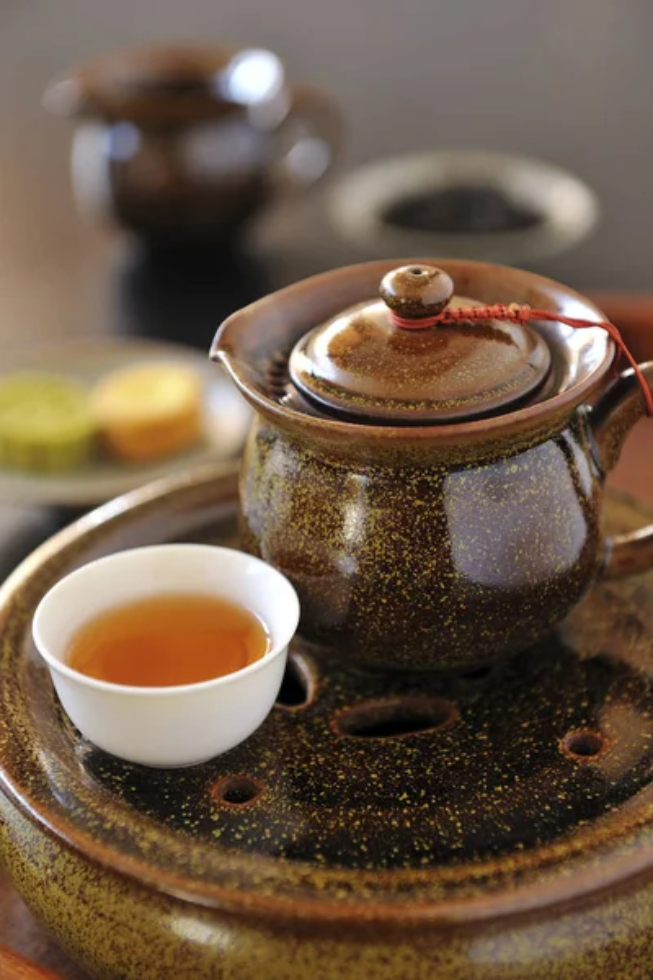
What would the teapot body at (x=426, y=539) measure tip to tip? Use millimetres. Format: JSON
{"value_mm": 88}
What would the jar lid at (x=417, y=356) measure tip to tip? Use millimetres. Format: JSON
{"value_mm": 62}
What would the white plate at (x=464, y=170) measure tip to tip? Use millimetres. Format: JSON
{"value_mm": 120}
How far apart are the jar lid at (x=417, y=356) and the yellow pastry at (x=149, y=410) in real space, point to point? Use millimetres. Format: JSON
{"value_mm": 263}
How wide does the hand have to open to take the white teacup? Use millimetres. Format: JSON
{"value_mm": 59}
